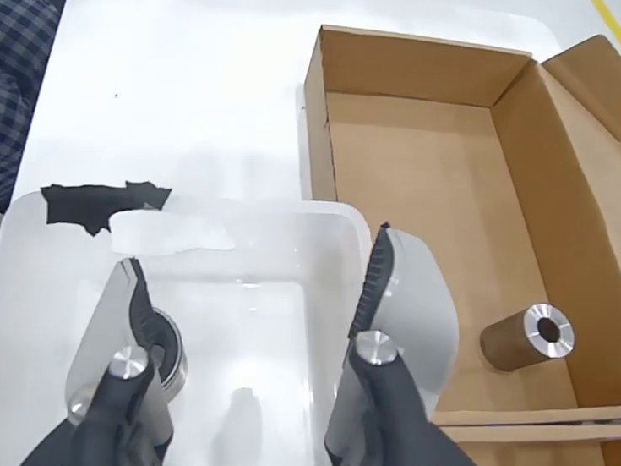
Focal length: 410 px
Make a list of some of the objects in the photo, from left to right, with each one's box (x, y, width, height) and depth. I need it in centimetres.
black tape piece: [41, 181, 131, 56], 22.5 cm
metal cylinder: [480, 304, 95, 68], 28.1 cm

